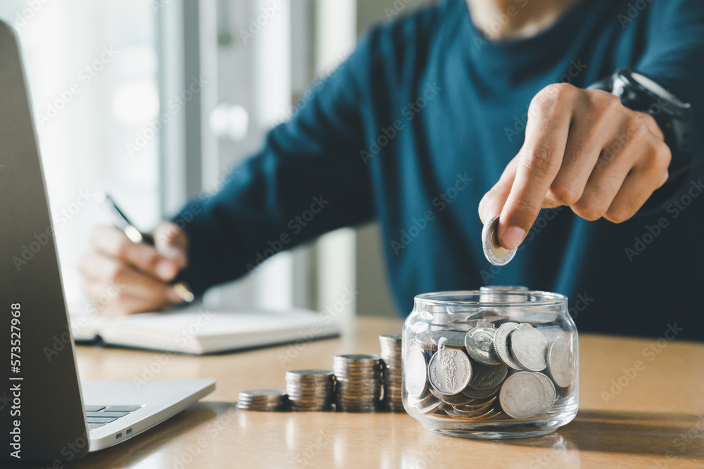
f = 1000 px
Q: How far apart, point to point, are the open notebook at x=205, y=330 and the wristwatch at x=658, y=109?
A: 14.0 in
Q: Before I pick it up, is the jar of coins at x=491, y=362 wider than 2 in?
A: yes
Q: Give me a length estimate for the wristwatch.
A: 2.9 in
